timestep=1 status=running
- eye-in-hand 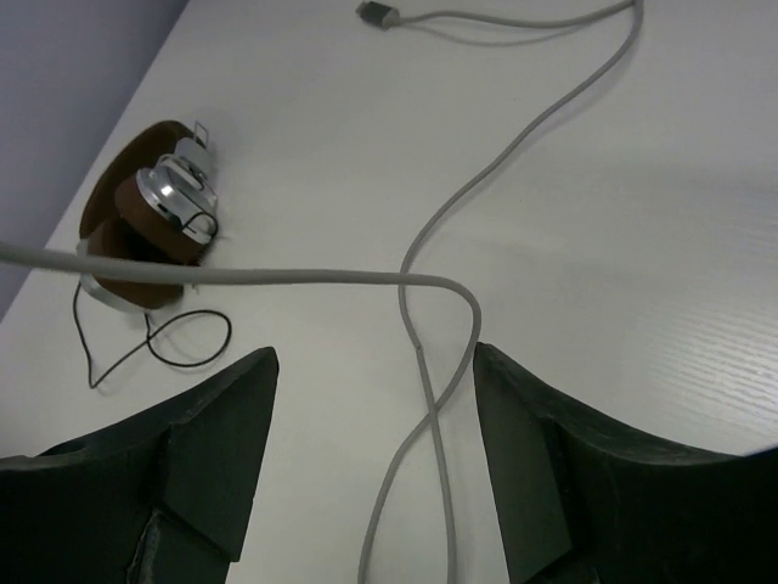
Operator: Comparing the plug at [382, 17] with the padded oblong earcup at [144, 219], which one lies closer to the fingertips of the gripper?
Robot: the padded oblong earcup
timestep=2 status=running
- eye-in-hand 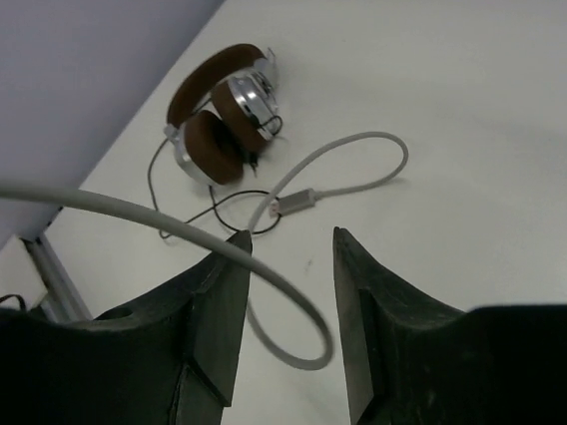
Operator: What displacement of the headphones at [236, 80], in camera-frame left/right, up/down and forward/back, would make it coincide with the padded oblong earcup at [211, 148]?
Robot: left 2.1 cm, down 7.2 cm and back 1.9 cm
